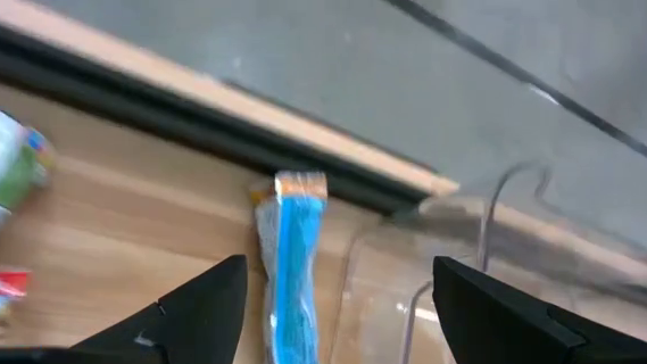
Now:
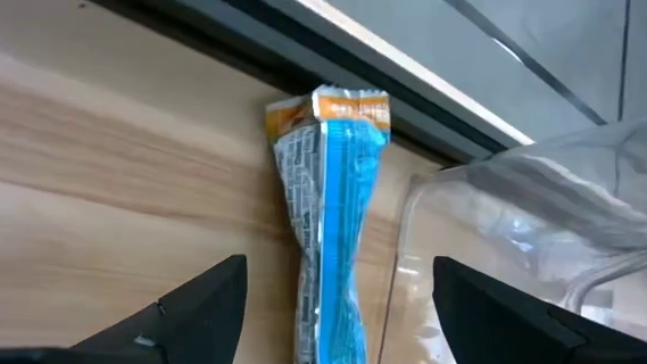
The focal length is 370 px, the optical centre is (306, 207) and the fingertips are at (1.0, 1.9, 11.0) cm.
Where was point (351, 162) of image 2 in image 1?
[294, 220]
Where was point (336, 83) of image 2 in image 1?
[293, 169]
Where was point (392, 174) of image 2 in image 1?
[342, 225]
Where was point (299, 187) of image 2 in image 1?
[267, 237]
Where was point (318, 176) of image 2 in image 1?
[274, 229]
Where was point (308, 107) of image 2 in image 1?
[274, 187]
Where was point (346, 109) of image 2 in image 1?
[297, 187]
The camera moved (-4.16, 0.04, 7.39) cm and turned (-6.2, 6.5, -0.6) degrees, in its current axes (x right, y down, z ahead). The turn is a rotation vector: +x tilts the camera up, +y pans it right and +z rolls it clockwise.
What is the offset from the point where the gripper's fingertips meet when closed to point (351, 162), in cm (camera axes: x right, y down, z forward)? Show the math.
Match in image 1: (294, 220)
Lens distortion: small
With the camera's turn undone = (294, 220) rotated by (6.2, -6.5, 0.6) degrees = (252, 179)
Disparity in x = 252 - 351 = -99 px
Pixels from centre = 252 - 306 = -54 px
Depth = (focal length * move right - pixels from centre * move ahead) / disparity = (370 * (-4.16) - (-54) * 7.39) / (-99) = (-1539.2 - (-399.06)) / (-99) = -1140.14 / (-99) = 11.5 cm
Right of the camera = (x - centre x) * depth / focal length = (351 - 306) * 11.5 / 370 = 1.4 cm
Down from the camera = (y - centre y) * depth / focal length = (162 - 207) * 11.5 / 370 = -1.4 cm
From the fingertips = (right, down, depth) - fingertips = (1.4, -1.4, 11.5) - (1.0, 1.9, 11.0) = (0.4, -3.3, 0.5) cm
Is that point where the fingertips would close? no
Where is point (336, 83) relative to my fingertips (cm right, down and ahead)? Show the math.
Match in image 1: (293, 169)
Lens distortion: small
With the camera's turn undone = (293, 169) rotated by (6.2, -6.5, 0.6) degrees = (251, 127)
Disparity in x = 251 - 336 = -85 px
Pixels from centre = 251 - 306 = -55 px
Depth = (focal length * move right - pixels from centre * move ahead) / disparity = (370 * (-4.16) - (-55) * 7.39) / (-85) = (-1539.2 - (-406.45)) / (-85) = -1132.75 / (-85) = 13.3 cm
Right of the camera = (x - centre x) * depth / focal length = (336 - 306) * 13.3 / 370 = 1.1 cm
Down from the camera = (y - centre y) * depth / focal length = (83 - 207) * 13.3 / 370 = -4.5 cm
From the fingertips = (right, down, depth) - fingertips = (1.1, -4.5, 13.3) - (1.0, 1.9, 11.0) = (0.1, -6.4, 2.3) cm
Is that point where the fingertips would close? no
